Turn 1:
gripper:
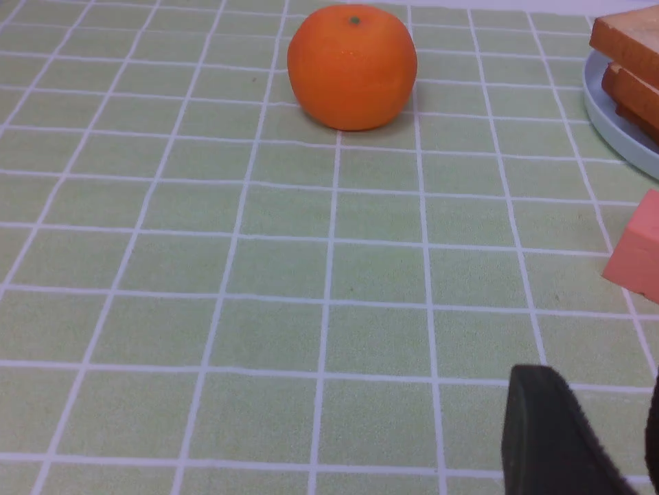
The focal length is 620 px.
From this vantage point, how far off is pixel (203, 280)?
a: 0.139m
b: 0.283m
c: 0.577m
b
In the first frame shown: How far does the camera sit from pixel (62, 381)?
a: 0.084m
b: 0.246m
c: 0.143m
b
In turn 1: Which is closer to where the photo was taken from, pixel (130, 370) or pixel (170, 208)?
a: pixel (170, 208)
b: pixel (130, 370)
b
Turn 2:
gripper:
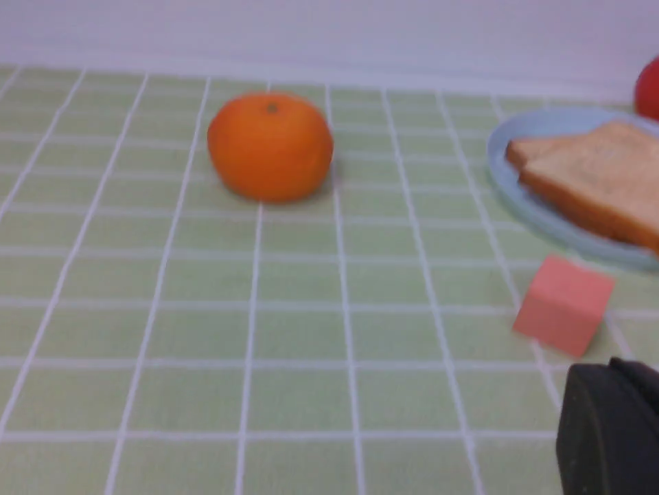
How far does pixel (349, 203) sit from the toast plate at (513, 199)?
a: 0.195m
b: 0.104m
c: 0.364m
b
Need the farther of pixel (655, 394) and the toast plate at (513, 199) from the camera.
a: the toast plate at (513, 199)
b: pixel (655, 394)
a
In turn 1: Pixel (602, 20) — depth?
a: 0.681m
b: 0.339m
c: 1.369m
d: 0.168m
b
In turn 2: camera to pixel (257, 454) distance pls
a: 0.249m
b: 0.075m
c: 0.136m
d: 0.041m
a
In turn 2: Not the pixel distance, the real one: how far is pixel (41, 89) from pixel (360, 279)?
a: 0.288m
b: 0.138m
a
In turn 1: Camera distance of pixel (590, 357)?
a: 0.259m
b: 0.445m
a
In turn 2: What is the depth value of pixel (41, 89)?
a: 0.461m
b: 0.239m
a
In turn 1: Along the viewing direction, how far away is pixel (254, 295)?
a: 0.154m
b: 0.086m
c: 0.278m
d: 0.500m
c
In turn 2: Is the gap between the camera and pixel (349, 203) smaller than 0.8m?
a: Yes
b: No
a
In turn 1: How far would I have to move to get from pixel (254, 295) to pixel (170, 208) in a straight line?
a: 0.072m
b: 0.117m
a
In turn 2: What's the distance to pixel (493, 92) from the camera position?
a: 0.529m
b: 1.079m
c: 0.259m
a
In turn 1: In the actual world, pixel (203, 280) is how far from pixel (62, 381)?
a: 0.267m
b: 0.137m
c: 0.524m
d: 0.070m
d
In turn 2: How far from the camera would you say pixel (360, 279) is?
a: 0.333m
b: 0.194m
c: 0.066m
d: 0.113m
a
